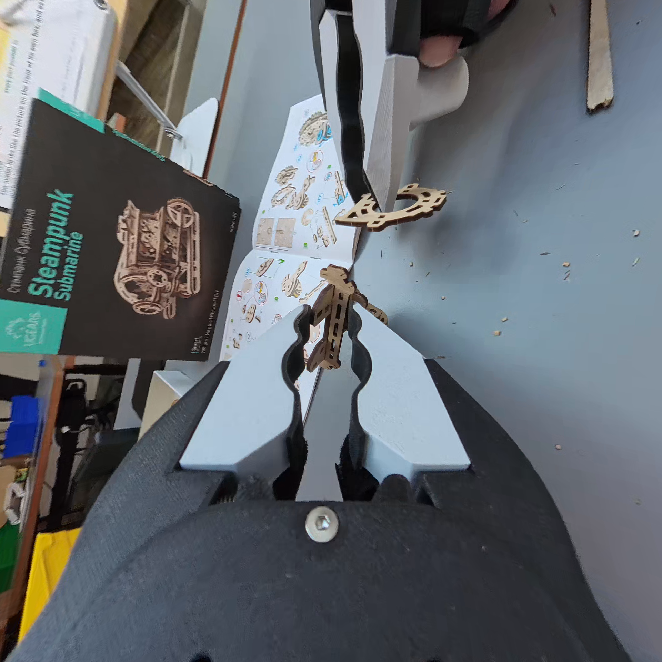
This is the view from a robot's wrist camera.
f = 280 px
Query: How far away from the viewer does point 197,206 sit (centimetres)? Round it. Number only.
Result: 29
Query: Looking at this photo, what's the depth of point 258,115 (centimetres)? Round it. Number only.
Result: 33
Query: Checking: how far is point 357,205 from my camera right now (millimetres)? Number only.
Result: 160
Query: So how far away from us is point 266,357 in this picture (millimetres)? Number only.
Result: 96
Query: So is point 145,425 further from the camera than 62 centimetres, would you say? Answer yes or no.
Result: No.
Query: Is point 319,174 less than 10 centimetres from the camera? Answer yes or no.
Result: No.
